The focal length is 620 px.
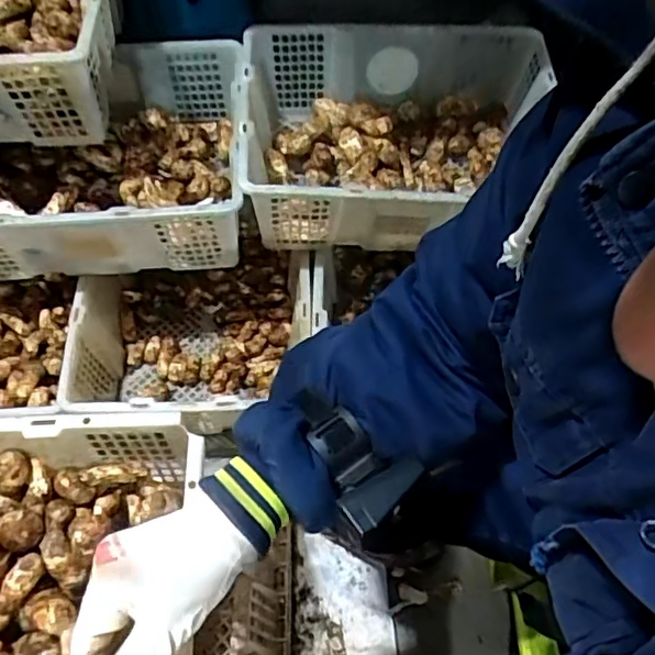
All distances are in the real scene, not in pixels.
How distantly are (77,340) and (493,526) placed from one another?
654mm

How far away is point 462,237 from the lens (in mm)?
381

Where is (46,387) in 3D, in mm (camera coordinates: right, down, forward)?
(-430, 92, 951)

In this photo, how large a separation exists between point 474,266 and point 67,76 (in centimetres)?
60.8

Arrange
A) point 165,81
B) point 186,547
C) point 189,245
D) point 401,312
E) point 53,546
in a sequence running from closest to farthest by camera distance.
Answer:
1. point 186,547
2. point 401,312
3. point 53,546
4. point 189,245
5. point 165,81

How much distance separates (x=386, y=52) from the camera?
984 mm

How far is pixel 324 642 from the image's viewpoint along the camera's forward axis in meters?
0.848

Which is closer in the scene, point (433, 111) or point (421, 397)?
point (421, 397)

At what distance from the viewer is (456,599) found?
0.873 metres

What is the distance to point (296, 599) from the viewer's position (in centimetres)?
87.8

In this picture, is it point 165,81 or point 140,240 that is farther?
point 165,81

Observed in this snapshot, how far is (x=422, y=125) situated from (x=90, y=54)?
1.750ft

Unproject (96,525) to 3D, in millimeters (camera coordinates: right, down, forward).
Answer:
(-224, 192, 602)

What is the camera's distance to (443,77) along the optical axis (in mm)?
1018

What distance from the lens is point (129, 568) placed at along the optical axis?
1.225 feet

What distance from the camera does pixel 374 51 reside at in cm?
103.7

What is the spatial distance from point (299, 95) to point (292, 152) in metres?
0.149

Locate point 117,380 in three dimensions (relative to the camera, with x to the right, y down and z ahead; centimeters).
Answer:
(-35.1, 8.9, 103.7)

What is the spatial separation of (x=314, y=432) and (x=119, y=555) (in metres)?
0.143

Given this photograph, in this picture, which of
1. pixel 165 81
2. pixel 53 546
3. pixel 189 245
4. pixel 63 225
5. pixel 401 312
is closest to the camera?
pixel 401 312

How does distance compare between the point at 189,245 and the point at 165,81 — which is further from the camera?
the point at 165,81

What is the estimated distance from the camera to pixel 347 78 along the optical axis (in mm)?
1072

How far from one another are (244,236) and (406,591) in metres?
0.650
